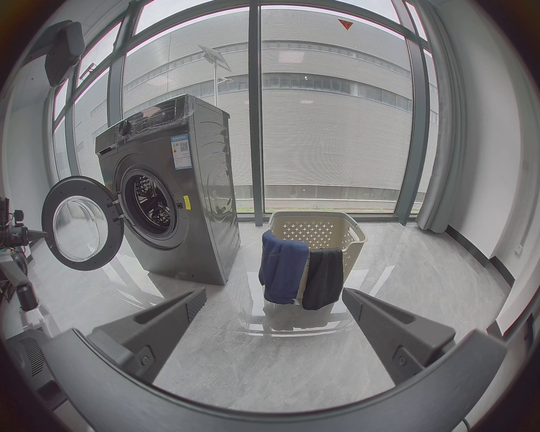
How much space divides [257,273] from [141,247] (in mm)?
680

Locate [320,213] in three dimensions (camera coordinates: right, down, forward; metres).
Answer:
(0.248, -0.011, 0.697)

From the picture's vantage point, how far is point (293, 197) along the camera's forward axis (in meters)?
1.315

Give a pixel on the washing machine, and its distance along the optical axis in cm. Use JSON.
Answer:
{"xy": [207, 186], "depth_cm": 52.5}

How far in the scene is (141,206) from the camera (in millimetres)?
689

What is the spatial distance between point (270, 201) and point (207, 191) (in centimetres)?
85.6

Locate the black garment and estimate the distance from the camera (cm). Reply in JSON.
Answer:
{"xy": [323, 278], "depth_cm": 48.9}

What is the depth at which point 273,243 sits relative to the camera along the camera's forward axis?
484mm

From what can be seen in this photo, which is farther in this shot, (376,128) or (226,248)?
(376,128)

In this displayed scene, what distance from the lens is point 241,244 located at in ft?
3.446

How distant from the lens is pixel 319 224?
72.1cm

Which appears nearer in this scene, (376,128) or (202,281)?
(202,281)

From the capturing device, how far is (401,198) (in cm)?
121.8

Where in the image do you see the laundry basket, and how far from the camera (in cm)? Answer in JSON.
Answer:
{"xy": [317, 216], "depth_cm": 70.6}

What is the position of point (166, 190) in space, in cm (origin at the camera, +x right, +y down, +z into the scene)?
(-39.7, -9.6, 47.9)

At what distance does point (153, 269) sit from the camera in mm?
713

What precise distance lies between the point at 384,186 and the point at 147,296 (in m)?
2.076

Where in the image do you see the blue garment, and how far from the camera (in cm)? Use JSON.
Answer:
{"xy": [281, 270], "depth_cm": 47.9}

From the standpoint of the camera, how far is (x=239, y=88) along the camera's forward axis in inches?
34.76

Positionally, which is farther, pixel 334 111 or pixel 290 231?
pixel 334 111

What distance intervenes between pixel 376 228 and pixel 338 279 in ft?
3.356
